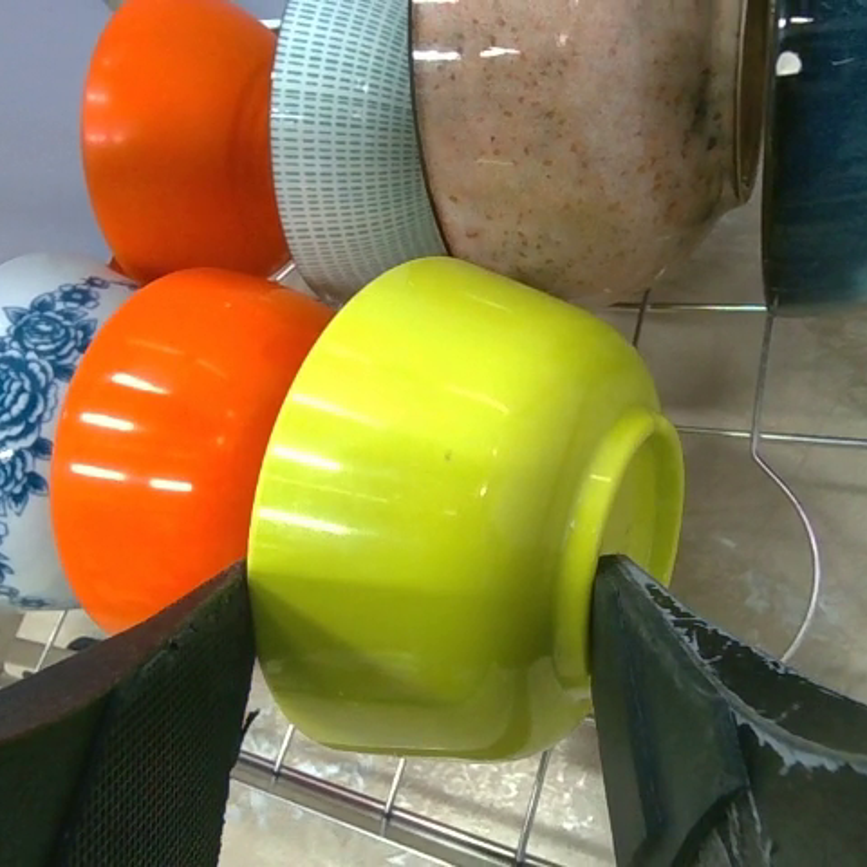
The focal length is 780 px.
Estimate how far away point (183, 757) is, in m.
0.100
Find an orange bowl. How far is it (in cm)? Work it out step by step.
Position in the image: (203, 344)
Opposite edges: (101, 626), (229, 271)
Apparent size = √((229 − 101)² + (626 − 271)²) = 377 px
Real size ≈ 9.5 cm
Distance = focal length × real size ÷ apparent size = 780 × 9.5 ÷ 377 = 19.7 cm
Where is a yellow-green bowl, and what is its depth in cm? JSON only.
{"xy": [474, 459], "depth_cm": 12.7}
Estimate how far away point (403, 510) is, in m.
0.126
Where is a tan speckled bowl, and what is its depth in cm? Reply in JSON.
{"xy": [591, 103], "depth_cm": 16.2}
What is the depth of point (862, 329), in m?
0.256
